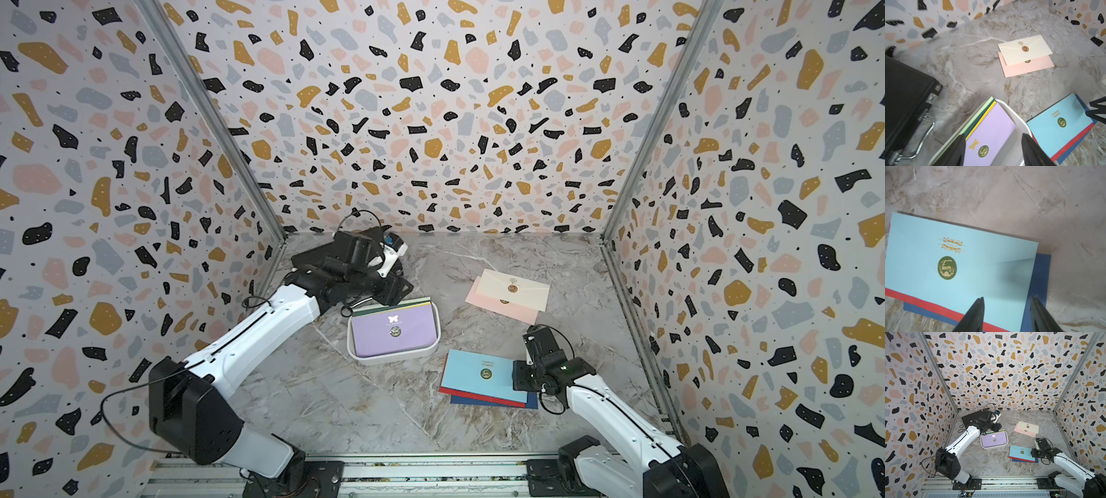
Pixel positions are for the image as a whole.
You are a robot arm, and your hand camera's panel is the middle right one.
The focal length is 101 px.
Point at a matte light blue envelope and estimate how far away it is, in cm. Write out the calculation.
Pixel: (974, 280)
Endpoints: (948, 309), (965, 227)
Size in pixels = √((965 - 948)² + (309 - 227)²) = 84 px
Physical size ≈ 11.1 cm
Depth = focal length × physical size / size in pixels = 101 × 11.1 / 84 = 13.3 cm
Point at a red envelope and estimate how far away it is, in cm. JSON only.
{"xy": [911, 298], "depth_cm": 15.3}
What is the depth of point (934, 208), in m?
0.145
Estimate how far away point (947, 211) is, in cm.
14.2
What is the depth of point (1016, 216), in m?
0.123
